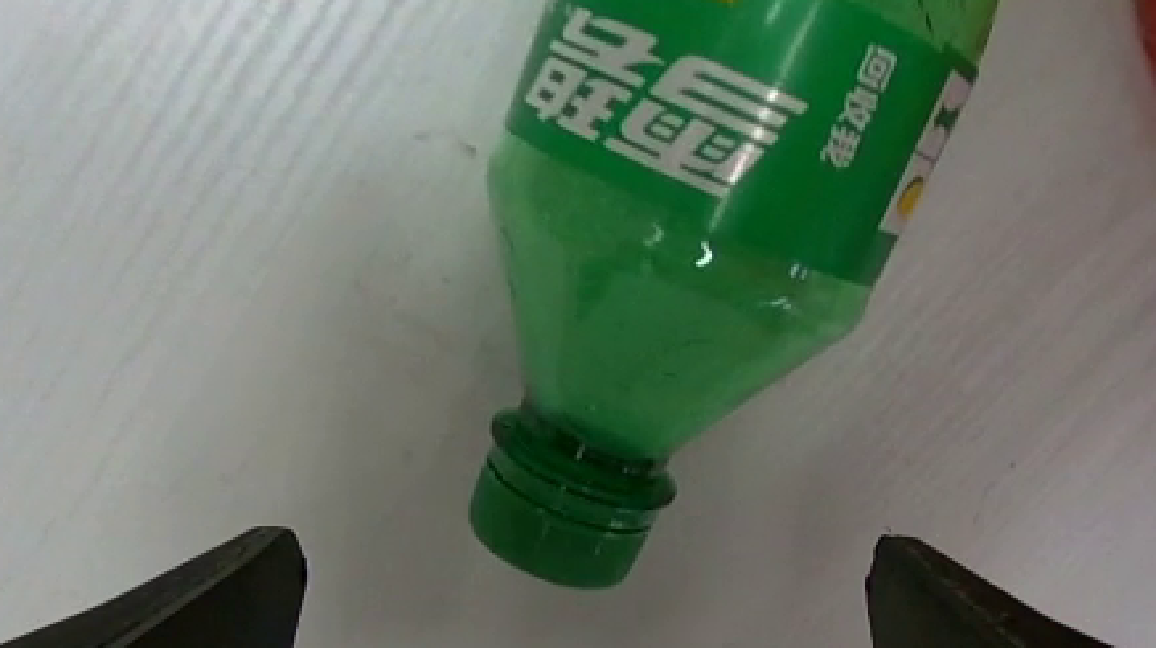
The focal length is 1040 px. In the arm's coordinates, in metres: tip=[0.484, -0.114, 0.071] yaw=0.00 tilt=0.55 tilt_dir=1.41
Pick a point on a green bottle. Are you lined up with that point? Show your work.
Green bottle: at (747, 85)
Going straight down, the gripper lands at: (575, 523)
Gap right in the image ~ 0.021 m
Gap up in the image ~ 0.065 m
Image right, in the arm's axes = (cos(yaw), sin(yaw)) = (cos(0.00), sin(0.00)) = (1.000, 0.000)
Image up, in the arm's axes = (-sin(yaw), cos(yaw)) = (0.000, 1.000)
Move = gap right * image right + gap up * image up = 0.021 * (1.000, 0.000) + 0.065 * (0.000, 1.000) = (0.021, 0.065) m
Target = tip + move = (0.484, -0.114) + (0.021, 0.065) = (0.505, -0.049) m
Distance to move = sqrt(0.021**2 + 0.065**2) = 0.068 m
Lined up (within 0.02 m)? 0.068 >= 0.02, so no
